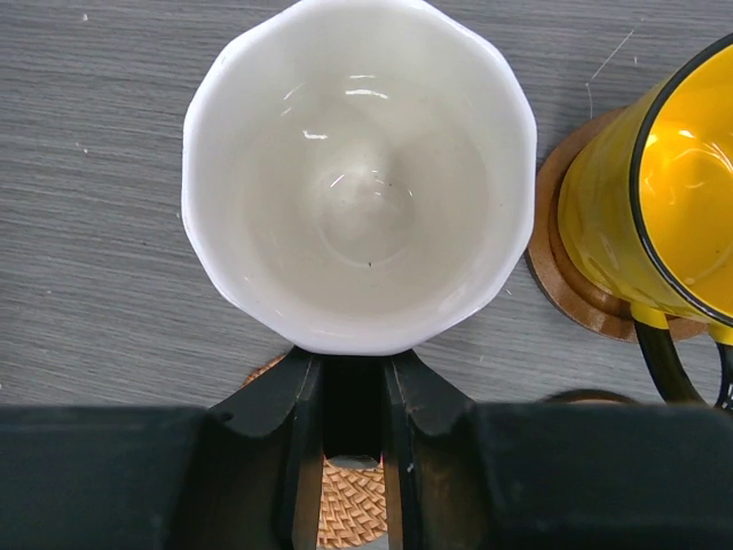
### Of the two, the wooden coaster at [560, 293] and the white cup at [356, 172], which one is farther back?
The wooden coaster sits farther back.

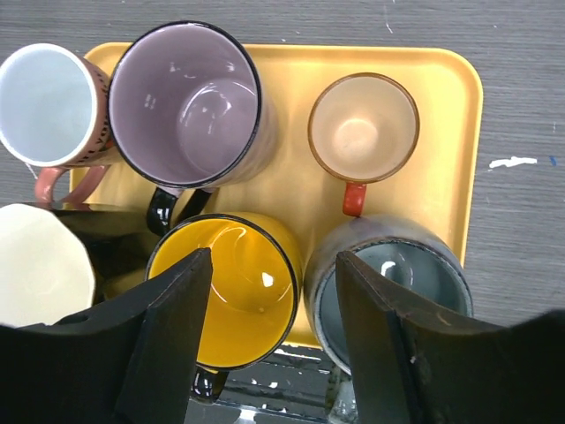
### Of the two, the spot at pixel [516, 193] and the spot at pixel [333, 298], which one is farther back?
The spot at pixel [516, 193] sits farther back.

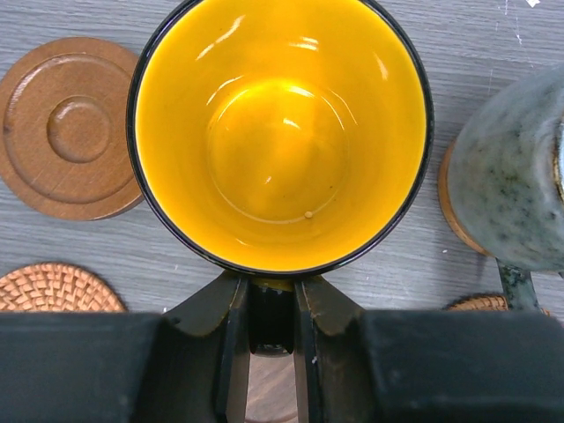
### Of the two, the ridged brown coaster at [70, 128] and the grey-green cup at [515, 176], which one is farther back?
The ridged brown coaster sits farther back.

